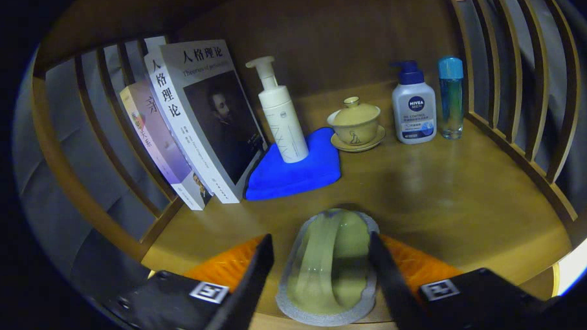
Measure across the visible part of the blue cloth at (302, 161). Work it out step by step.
Real size ≈ 13.0 cm
Endpoints: (250, 175), (338, 153)
Size in the image = √((338 − 250)² + (175 − 153)²) = 91 px
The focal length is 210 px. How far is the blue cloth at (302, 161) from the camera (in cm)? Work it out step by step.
Distance = focal length × real size / size in the image = 210 × 13.0 / 91 = 30.0 cm
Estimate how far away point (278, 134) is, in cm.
29.7
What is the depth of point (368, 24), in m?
0.28
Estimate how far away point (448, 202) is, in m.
0.19
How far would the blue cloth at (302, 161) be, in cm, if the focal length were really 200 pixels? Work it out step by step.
Distance = focal length × real size / size in the image = 200 × 13.0 / 91 = 28.6 cm
